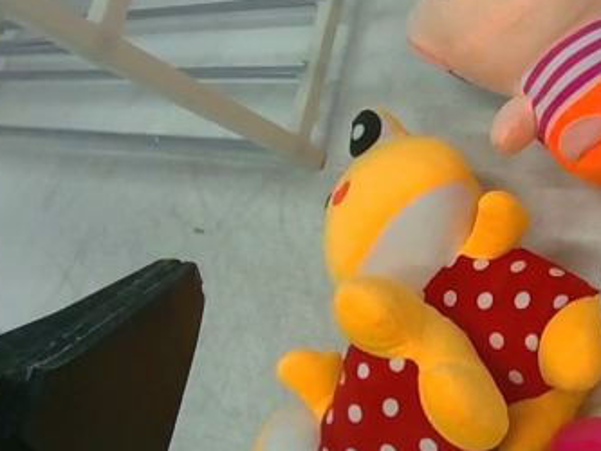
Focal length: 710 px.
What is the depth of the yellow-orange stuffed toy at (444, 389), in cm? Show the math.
Actual span ≈ 13.0 cm
Edges: (315, 352), (563, 423)
Span in pixels = √((563 - 315)² + (423 - 352)²) = 258 px
Distance = focal length · actual span / span in pixels = 710 · 13.0 / 258 = 35.8 cm
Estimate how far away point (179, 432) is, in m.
0.492
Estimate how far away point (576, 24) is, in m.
0.366
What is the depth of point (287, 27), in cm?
56.5
